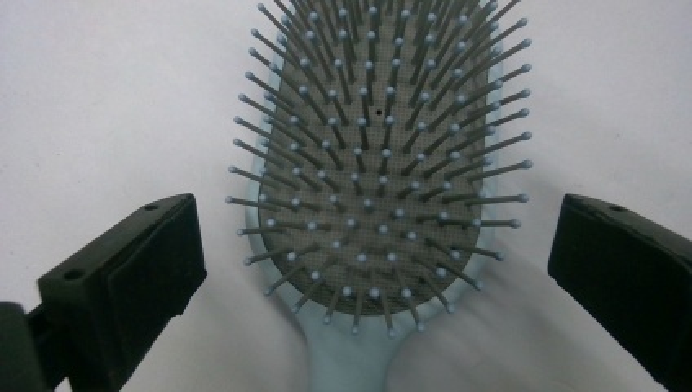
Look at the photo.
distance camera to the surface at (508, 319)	10.9cm
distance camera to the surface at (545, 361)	10.6cm
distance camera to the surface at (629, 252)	6.5cm
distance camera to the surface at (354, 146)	9.2cm
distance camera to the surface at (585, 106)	12.0cm
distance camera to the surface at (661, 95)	11.9cm
